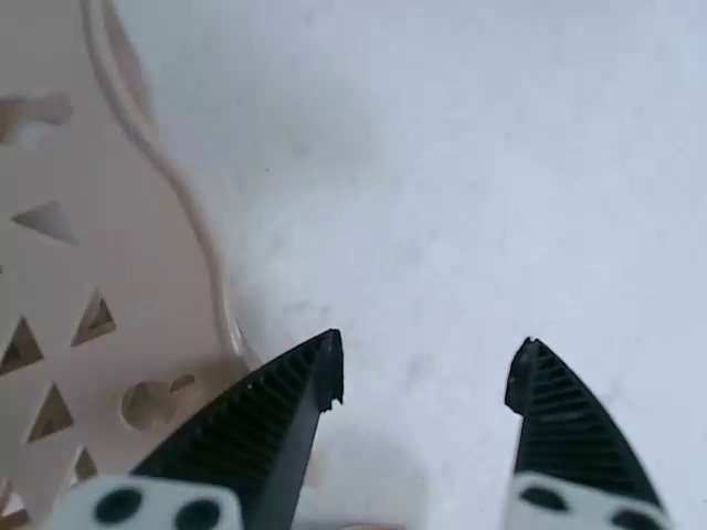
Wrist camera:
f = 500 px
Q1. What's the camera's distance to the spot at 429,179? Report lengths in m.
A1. Approximately 0.203 m.

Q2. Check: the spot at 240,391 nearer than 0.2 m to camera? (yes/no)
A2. Yes.

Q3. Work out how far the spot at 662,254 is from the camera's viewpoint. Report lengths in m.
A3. Approximately 0.226 m.

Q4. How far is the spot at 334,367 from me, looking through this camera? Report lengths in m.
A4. Approximately 0.130 m.

